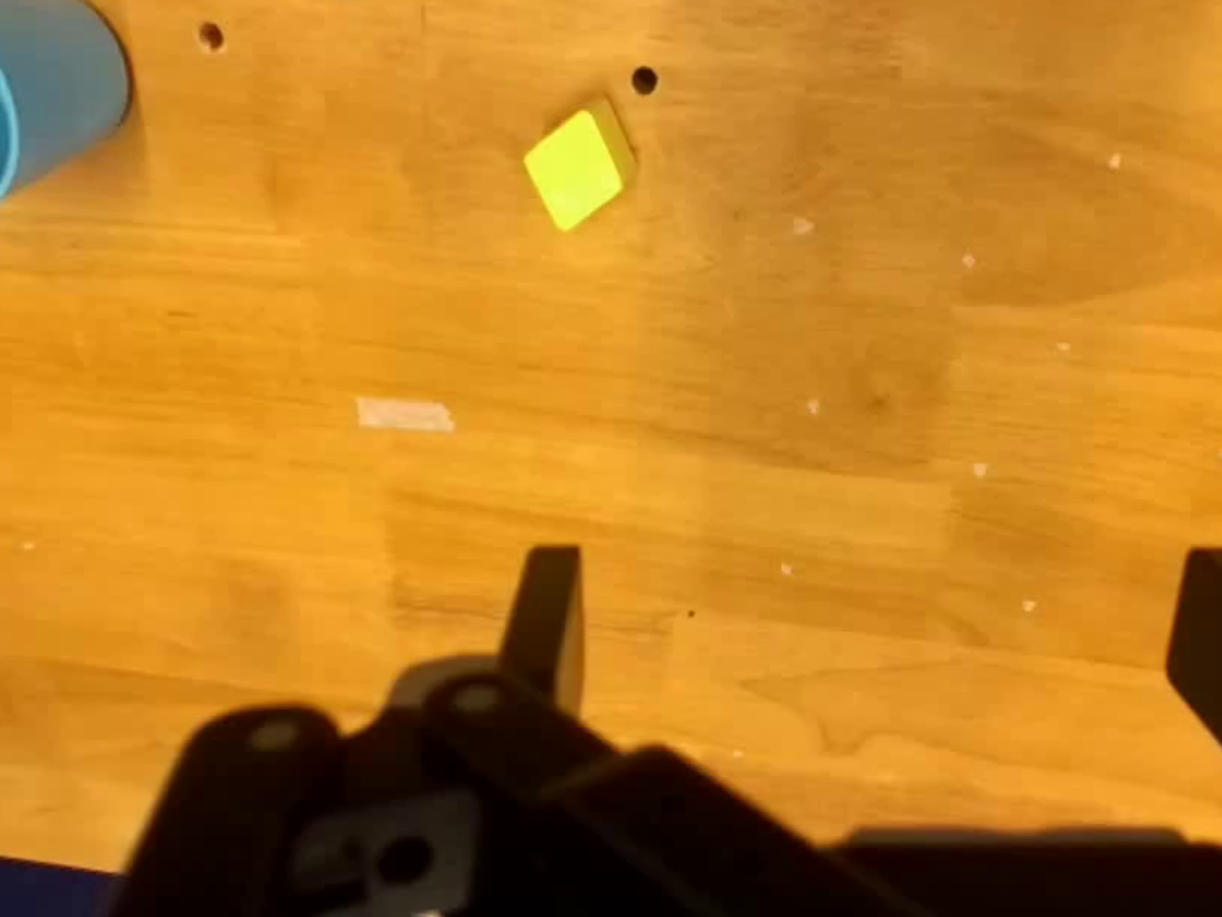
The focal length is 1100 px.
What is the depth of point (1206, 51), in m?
0.363
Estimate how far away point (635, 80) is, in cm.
39.3
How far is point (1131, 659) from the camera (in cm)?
46.8
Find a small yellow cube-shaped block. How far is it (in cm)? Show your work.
Location: (582, 163)
Edge pixels: (540, 195), (623, 134)
Apparent size = sqrt((623 - 540)**2 + (195 - 134)**2) = 103 px
Actual size ~ 3.5 cm
Depth = focal length * actual size / apparent size = 1100 * 3.5 / 103 = 37.4 cm
